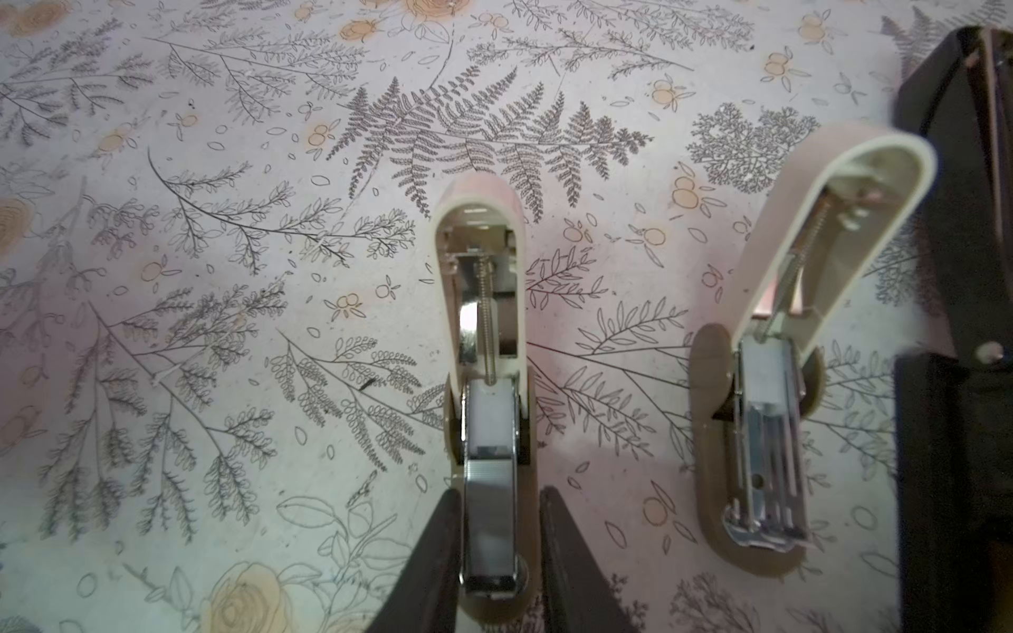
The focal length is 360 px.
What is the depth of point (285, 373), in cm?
13.6
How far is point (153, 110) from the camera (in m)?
0.200
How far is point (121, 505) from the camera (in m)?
0.122
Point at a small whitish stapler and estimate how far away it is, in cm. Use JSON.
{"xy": [856, 176], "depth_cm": 7.6}
